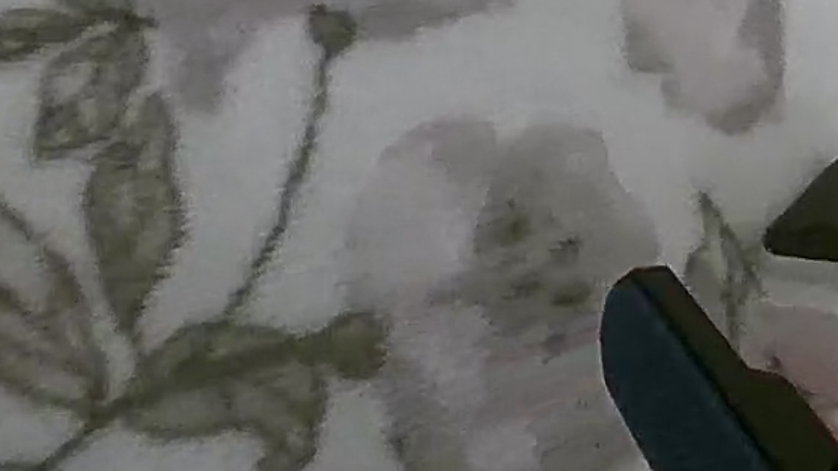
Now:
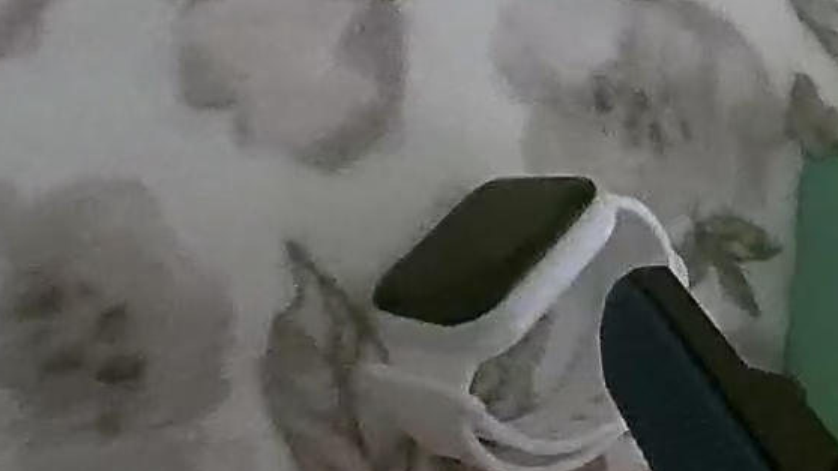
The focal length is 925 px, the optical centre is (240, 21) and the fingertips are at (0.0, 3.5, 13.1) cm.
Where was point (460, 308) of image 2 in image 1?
out of view
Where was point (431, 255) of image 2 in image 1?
[806, 211]
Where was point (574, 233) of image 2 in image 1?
out of view
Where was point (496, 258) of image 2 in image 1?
out of view
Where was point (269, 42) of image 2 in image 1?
[690, 20]
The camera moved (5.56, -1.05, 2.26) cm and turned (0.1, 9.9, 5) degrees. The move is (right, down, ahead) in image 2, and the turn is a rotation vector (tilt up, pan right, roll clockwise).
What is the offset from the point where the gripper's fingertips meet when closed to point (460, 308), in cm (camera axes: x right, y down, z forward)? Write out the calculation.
Same point in image 1: out of view, so can't triangulate
Depth ≈ 13.2 cm
Right of the camera ≈ 3.3 cm
Down from the camera ≈ 4.3 cm
Offset = (right, down, depth) − fingertips = (3.3, 4.3, 13.2) − (0.0, 3.5, 13.1) = (3.3, 0.8, 0.1) cm
Would closing now pinch that exact spot? maybe
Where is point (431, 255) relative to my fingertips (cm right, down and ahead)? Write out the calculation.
Same point in image 1: (806, 211)
Lens distortion: too large to triangulate
Depth ≈ 15.3 cm
Right of the camera ≈ 3.3 cm
Down from the camera ≈ 4.0 cm
Offset = (right, down, depth) − fingertips = (3.3, 4.0, 15.3) − (0.0, 3.5, 13.1) = (3.3, 0.5, 2.2) cm
Would closing now pinch that exact spot? no
